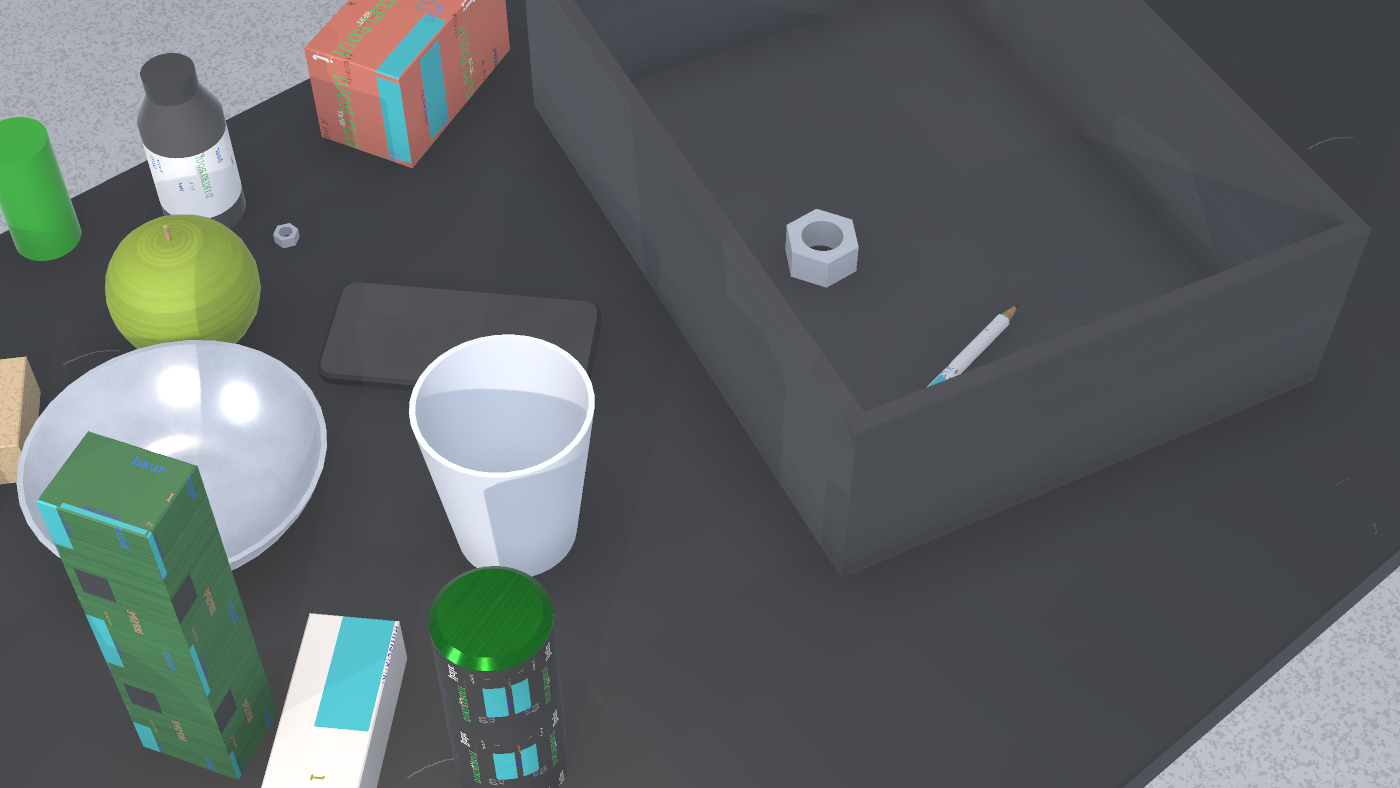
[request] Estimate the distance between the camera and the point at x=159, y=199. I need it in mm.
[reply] 1139
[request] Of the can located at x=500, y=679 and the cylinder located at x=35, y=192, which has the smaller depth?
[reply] can
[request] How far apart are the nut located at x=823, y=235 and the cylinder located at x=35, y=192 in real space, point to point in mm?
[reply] 450
